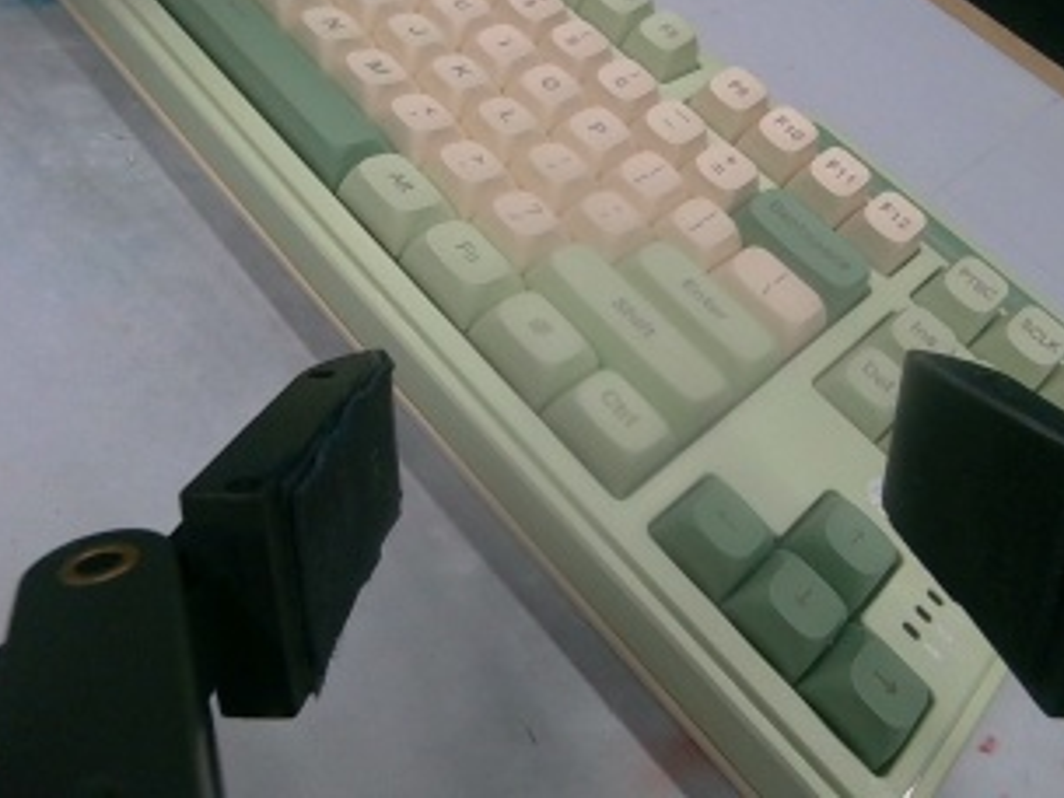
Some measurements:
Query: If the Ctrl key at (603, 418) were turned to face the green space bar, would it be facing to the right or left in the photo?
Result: left
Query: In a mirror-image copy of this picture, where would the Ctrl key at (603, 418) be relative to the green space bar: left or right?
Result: left
